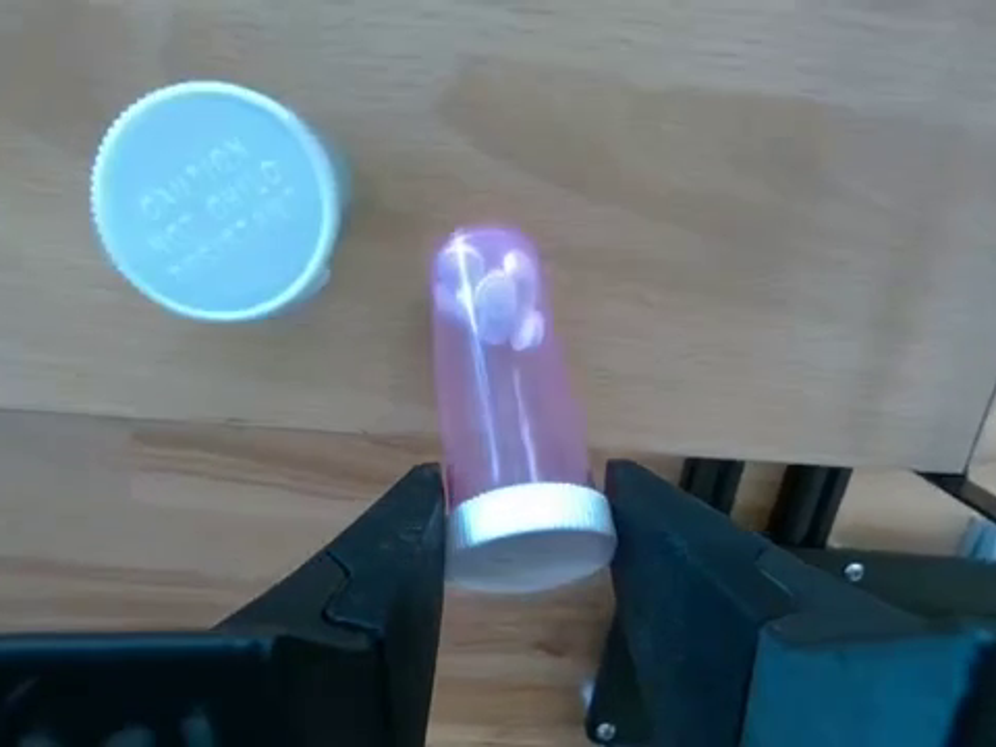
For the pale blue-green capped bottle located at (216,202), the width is 3 cm.
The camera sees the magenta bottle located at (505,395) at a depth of 11 cm.
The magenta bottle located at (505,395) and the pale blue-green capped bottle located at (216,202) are 5 cm apart.
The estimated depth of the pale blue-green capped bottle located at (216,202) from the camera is 7 cm.
